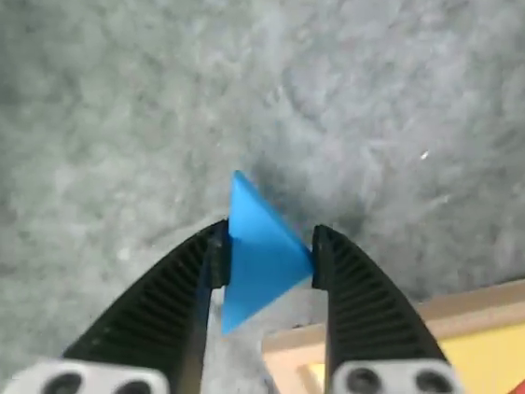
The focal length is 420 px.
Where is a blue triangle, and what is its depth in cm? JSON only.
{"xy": [256, 252], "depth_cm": 11.7}
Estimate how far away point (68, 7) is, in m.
0.107
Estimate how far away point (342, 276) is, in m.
0.102
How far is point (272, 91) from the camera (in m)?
0.115
